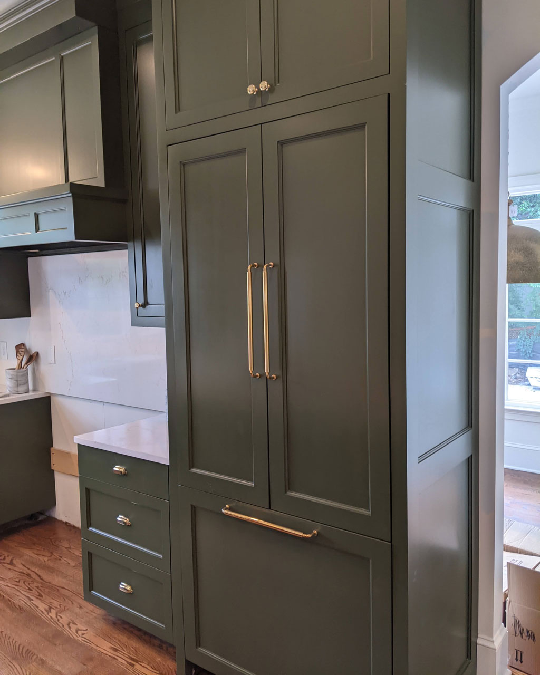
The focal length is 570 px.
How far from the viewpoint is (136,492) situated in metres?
2.27

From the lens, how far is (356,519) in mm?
1616

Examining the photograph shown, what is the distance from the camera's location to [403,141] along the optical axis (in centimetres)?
145

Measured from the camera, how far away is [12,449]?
3.51 m

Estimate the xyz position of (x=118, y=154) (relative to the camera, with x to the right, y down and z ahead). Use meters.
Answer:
(-0.69, -0.83, 2.56)

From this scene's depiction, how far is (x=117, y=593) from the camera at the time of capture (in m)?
2.43

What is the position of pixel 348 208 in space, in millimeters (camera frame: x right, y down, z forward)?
(215, -356, 1559)

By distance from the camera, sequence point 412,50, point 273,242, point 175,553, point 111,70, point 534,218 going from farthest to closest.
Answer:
point 534,218 > point 111,70 > point 175,553 > point 273,242 > point 412,50

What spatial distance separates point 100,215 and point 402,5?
5.12 feet

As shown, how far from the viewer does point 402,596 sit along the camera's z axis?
1558 millimetres

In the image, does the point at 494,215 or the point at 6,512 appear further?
the point at 6,512

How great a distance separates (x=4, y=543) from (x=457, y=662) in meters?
2.69

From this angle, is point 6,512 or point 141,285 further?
point 6,512

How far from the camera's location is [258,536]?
6.10 feet

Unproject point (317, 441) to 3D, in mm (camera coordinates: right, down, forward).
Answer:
(141, 308, 1688)

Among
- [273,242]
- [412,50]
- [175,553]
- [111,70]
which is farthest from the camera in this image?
[111,70]

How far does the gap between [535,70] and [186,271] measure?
1.35 metres

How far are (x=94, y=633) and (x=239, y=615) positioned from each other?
3.07ft

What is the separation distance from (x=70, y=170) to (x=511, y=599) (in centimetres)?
263

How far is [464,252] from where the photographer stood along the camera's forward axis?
188cm

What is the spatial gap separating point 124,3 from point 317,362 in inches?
73.7

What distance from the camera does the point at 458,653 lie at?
1945 millimetres

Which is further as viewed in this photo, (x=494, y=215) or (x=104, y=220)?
(x=104, y=220)
